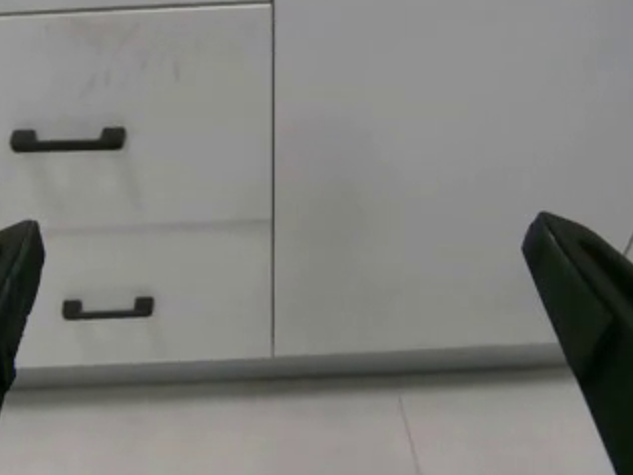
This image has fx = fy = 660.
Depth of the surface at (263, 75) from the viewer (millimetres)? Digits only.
582
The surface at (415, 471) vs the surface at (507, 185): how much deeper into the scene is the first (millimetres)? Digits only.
119
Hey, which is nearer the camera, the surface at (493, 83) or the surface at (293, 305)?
surface at (493, 83)
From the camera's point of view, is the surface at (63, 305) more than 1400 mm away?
No
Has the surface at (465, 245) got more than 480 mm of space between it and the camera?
Yes
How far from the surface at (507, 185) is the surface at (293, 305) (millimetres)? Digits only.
264
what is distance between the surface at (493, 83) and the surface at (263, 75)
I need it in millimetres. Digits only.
209
